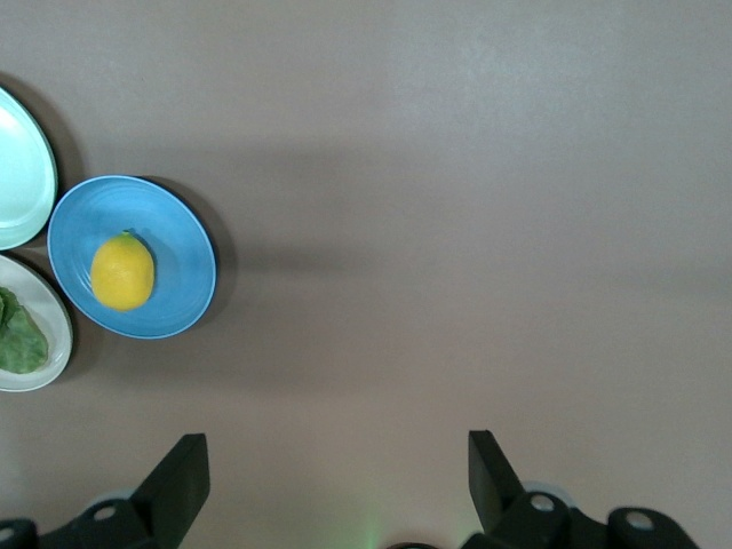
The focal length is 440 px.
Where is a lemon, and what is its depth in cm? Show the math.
Position in the image: (122, 268)
Edges: (122, 232), (122, 310)
Size in pixels = 310 − 232 = 78 px
Physical size ≈ 8.7 cm
Depth = focal length × physical size ÷ size in pixels = 440 × 8.7 ÷ 78 = 49.1 cm
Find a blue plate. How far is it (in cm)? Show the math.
Position in the image: (105, 206)
Edges: (67, 193), (195, 320)
Size in pixels = √((195 − 67)² + (320 − 193)²) = 180 px
Physical size ≈ 19.9 cm
Depth = focal length × physical size ÷ size in pixels = 440 × 19.9 ÷ 180 = 48.6 cm
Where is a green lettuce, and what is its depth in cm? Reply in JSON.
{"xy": [24, 345], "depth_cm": 56.3}
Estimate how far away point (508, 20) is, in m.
0.424
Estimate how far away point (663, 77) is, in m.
0.431
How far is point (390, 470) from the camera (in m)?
0.615
